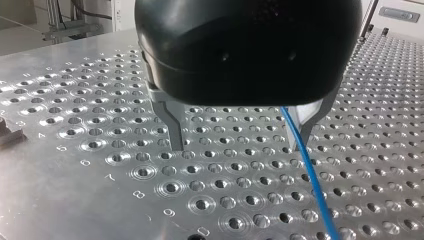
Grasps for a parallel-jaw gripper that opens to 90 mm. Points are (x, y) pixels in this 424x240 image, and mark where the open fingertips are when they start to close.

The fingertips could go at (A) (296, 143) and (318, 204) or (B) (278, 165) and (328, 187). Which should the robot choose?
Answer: B

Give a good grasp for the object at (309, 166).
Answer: [[274, 172], [330, 174]]

